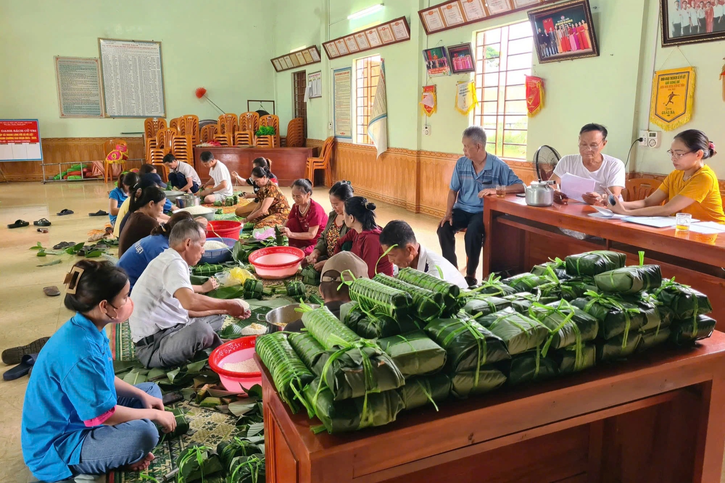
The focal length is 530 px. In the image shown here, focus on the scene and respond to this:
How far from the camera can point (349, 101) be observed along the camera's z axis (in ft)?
34.9

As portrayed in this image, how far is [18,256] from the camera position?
5.89 meters

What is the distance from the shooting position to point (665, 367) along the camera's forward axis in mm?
1515

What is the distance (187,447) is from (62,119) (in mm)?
13003

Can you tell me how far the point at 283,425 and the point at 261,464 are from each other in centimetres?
74

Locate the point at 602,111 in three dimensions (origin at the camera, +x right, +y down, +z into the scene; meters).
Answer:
(2.30, -1.25, 5.04)

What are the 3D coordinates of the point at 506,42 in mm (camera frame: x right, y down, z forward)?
(1798, -2478, 6539)

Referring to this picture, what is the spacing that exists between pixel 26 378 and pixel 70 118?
38.7ft

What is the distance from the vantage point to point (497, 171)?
4.60m

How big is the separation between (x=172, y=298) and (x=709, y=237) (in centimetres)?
302

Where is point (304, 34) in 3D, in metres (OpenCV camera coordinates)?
(-1.38, -4.92, 12.49)

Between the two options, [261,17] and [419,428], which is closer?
[419,428]

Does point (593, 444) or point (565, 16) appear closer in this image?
point (593, 444)

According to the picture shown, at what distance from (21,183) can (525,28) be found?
465 inches

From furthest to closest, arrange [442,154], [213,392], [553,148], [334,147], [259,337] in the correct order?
[334,147] > [442,154] > [553,148] > [213,392] > [259,337]

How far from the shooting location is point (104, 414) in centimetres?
217

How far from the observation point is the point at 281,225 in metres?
5.72

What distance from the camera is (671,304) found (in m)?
1.58

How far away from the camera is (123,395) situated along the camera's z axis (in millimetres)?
2426

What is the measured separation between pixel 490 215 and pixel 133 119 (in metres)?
12.0

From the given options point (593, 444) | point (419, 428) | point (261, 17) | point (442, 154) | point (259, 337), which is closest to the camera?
point (419, 428)

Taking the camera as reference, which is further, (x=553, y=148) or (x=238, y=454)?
(x=553, y=148)

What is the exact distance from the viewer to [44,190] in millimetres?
11250
